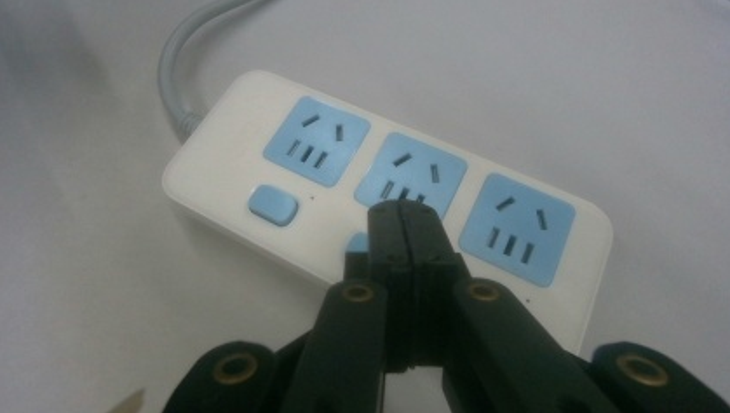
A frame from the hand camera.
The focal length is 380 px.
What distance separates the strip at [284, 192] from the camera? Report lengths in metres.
0.14m.
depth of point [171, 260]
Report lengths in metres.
0.17m.
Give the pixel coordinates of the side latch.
No side latch visible.
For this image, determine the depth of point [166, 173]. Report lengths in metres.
0.15m.
